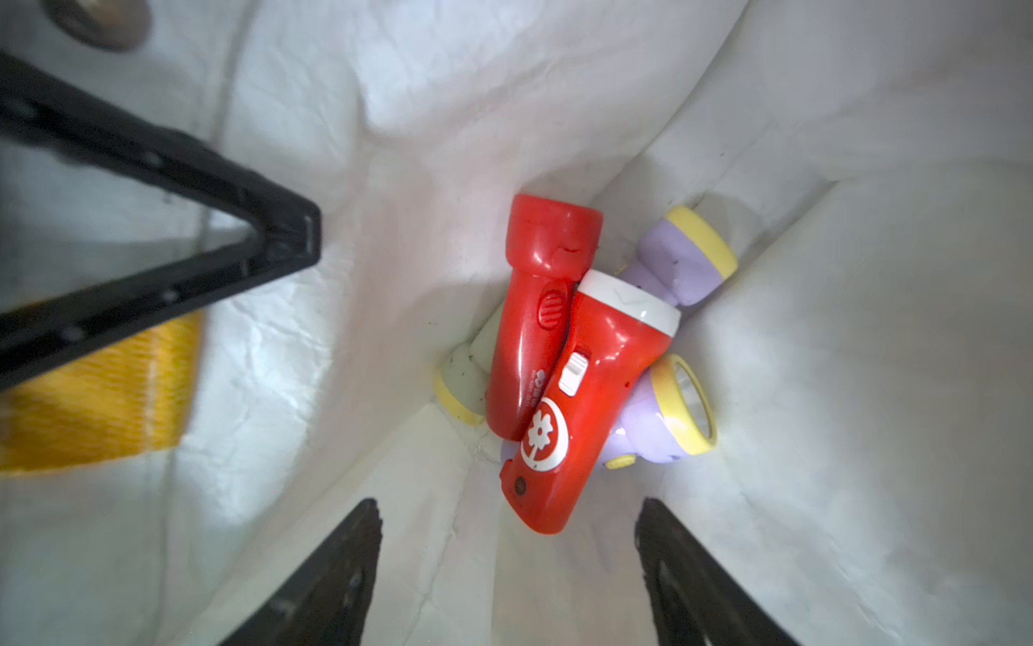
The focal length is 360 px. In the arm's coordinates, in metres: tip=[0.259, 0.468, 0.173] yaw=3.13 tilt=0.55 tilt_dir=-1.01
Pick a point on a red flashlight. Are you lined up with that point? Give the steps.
Red flashlight: pixel (554, 230)
Where the gripper would land: (562, 441)
Gap right in the image ≈ -0.002 m
Gap up in the image ≈ 0.087 m
Image right, in the arm's axes = (cos(yaw), sin(yaw)) = (cos(3.13), sin(3.13)) = (-1.000, 0.012)
Image up, in the arm's axes = (-sin(yaw), cos(yaw)) = (-0.012, -1.000)
Move = gap right * image right + gap up * image up = -0.002 * (-1.000, 0.012) + 0.087 * (-0.012, -1.000) = (0.001, -0.087) m
Target = tip + move = (0.259, 0.468) + (0.001, -0.087) = (0.260, 0.381) m
Distance to move = sqrt(0.001^2 + (-0.087)^2) = 0.087 m
Lined up (within 0.02 m)? 0.087 >= 0.02, so no
